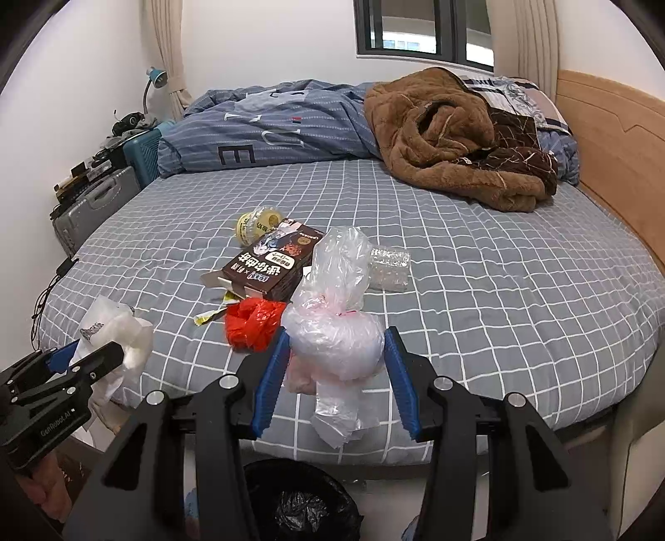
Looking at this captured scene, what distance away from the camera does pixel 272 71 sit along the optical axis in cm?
98.3

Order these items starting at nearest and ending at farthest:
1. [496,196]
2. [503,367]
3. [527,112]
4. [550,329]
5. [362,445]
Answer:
[362,445], [503,367], [550,329], [496,196], [527,112]

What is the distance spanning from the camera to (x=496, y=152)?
621 mm

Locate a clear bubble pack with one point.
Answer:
(391, 266)

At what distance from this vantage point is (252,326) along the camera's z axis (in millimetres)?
269

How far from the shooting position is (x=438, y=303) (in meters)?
0.35

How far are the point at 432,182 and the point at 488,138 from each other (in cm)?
31.5

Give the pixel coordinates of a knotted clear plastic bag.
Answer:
(335, 329)

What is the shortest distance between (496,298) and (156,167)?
1.43m

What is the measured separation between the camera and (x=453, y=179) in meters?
0.60

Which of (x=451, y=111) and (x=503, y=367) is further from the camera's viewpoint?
(x=451, y=111)

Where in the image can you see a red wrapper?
(254, 325)

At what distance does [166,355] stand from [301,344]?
11.74 inches

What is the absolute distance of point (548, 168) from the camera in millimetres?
521

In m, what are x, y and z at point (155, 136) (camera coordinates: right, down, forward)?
(-0.921, -0.679, 0.908)

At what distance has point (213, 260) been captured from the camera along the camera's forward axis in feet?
1.47

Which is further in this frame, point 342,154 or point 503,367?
point 342,154

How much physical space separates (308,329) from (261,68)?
1.43 metres

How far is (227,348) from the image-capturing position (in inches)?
11.84

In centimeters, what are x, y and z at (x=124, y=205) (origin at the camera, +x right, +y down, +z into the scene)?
(-88.8, -27.2, 76.1)
